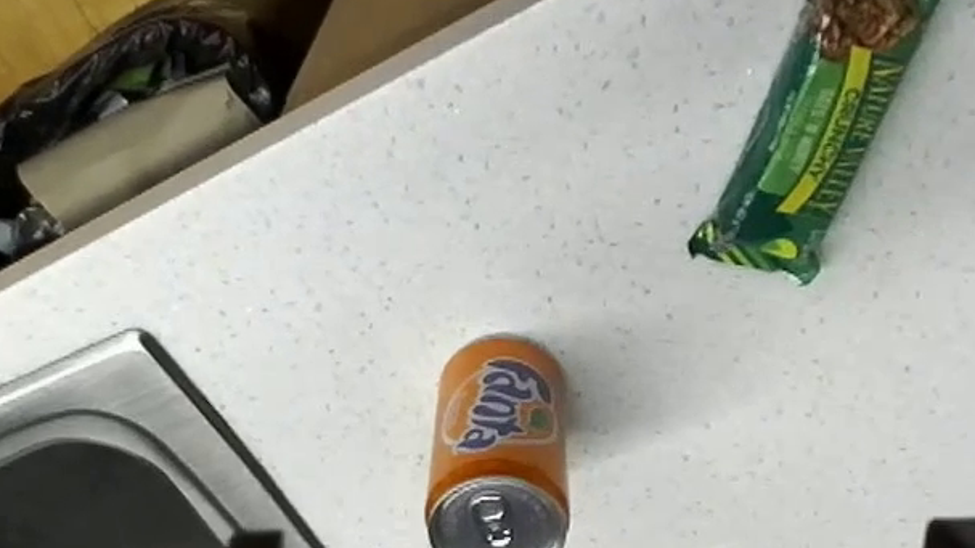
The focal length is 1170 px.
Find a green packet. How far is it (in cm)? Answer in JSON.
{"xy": [868, 7], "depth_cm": 40.6}
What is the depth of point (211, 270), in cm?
52.0
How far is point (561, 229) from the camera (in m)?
0.492
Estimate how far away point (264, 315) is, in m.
0.530
